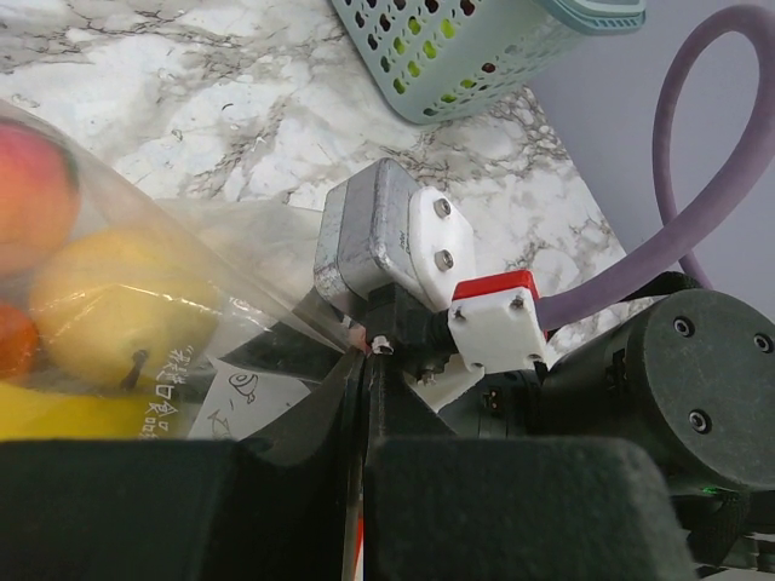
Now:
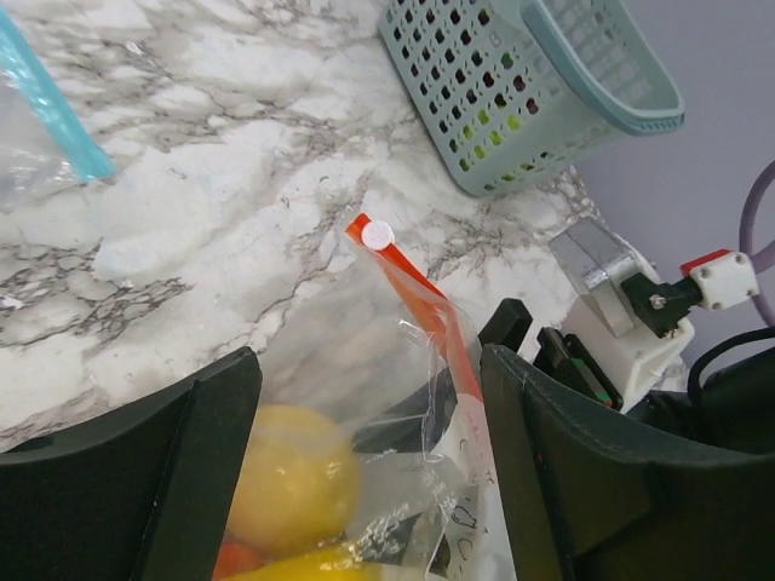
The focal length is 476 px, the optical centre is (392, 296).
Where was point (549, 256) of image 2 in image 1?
[503, 188]
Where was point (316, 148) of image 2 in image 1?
[216, 70]
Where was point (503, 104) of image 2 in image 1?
[435, 7]
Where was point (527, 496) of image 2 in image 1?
on the gripper
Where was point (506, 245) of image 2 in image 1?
[454, 178]
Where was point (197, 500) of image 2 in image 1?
on the gripper
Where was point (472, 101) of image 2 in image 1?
[401, 6]
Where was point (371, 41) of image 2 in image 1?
out of view
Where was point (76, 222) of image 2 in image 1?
out of view
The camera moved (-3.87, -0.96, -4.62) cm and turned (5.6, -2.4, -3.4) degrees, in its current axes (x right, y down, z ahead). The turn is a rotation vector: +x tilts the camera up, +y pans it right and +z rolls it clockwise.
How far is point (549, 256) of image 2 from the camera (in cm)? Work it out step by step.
Same point in image 1: (503, 188)
Lens distortion: small
With the camera's turn undone = (503, 188) rotated by (-5.6, 2.4, 3.4) degrees = (527, 242)
Shift in x = 527 − 549 = -22 px
Pixels from centre = 527 − 392 = 135 px
Depth = (focal length × move right − pixels from centre × move ahead) ÷ shift = (476 × (-3.87) − 135 × (-4.62)) ÷ (-22) = (-1842.12 − (-623.7)) ÷ (-22) = -1218.42 ÷ (-22) = 55.4 cm
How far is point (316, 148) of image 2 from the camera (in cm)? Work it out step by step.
Same point in image 1: (216, 70)
Lens distortion: small
With the camera's turn undone = (216, 70) rotated by (-5.6, 2.4, 3.4) degrees = (256, 118)
Shift in x = 256 − 316 = -60 px
Pixels from centre = 256 − 392 = -136 px
Depth = (focal length × move right − pixels from centre × move ahead) ÷ shift = (476 × (-3.87) − (-136) × (-4.62)) ÷ (-60) = (-1842.12 − 628.32) ÷ (-60) = -2470.44 ÷ (-60) = 41.2 cm
